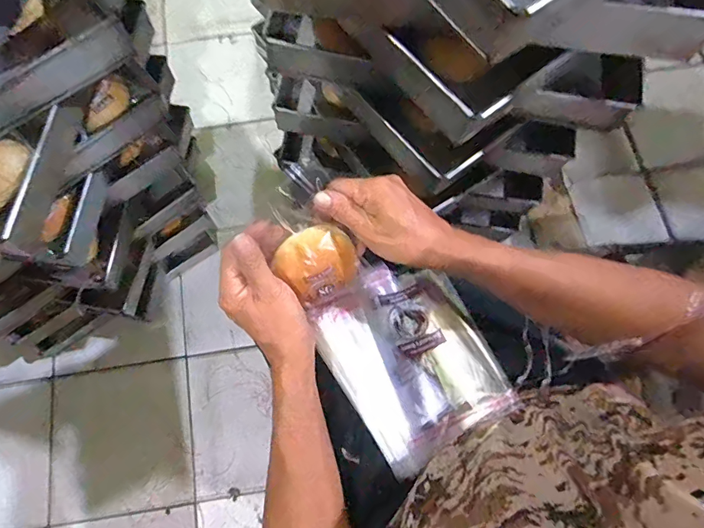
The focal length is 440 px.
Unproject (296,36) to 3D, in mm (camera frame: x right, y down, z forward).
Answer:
(-70, -276, 527)

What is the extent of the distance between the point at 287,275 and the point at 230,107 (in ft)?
2.98

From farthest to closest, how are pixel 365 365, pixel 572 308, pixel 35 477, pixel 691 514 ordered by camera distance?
pixel 35 477 > pixel 365 365 > pixel 572 308 > pixel 691 514

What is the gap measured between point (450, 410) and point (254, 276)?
0.871ft

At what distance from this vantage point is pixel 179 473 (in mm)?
903

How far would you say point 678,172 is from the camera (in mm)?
1228

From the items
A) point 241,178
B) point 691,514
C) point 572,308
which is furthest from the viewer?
point 241,178

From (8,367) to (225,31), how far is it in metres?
1.05

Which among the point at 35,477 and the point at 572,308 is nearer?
the point at 572,308

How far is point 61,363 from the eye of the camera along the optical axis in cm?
92.0

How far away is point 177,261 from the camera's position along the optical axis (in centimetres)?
100.8

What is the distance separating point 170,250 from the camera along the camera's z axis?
0.99m

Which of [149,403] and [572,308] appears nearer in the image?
[572,308]

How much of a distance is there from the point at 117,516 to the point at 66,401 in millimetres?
269

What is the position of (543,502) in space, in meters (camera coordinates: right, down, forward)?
(0.127, 0.160, 0.306)

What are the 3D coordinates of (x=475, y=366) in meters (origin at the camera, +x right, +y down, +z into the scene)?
(0.139, 0.118, 0.516)

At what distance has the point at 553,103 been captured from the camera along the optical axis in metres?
0.55

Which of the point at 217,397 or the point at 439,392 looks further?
the point at 217,397

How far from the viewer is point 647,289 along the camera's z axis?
15.85 inches

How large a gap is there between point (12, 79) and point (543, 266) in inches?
21.98

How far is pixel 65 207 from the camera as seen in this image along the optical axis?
0.58 meters

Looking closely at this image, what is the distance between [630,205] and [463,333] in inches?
35.84

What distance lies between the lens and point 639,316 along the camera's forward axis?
0.40 m
